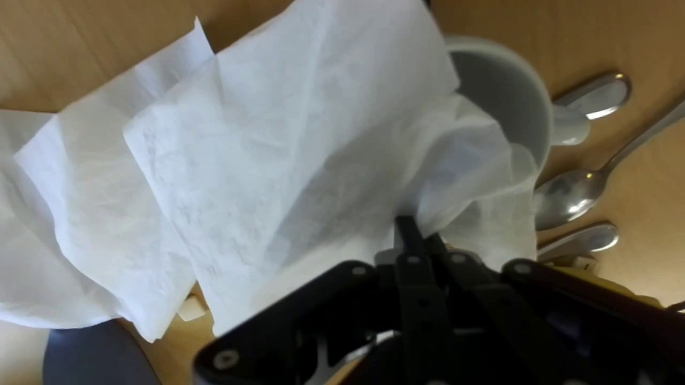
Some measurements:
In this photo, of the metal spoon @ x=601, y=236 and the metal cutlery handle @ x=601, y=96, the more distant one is the metal spoon.
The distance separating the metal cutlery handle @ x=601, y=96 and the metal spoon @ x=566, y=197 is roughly 2.8 inches.
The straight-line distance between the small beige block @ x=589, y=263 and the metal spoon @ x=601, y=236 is 1.0 inches.
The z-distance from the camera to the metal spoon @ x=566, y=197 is 10.9 inches.
